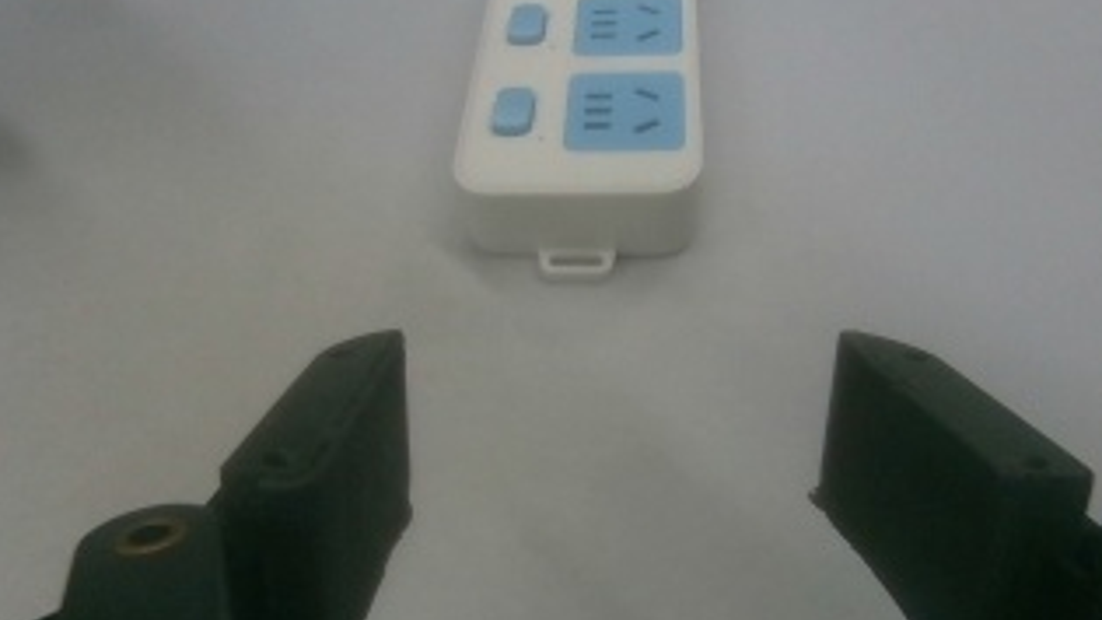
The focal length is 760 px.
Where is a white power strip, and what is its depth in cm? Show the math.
Position in the image: (582, 127)
Opposite edges: (470, 96), (697, 96)
Apparent span = 697 - 470 = 227 px
Real span ≈ 6.9 cm
Distance from the camera = focal length * real span / apparent span = 760 * 6.9 / 227 = 23.1 cm
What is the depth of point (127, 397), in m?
0.22
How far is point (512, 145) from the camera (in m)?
0.22
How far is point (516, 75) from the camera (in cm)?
23.8
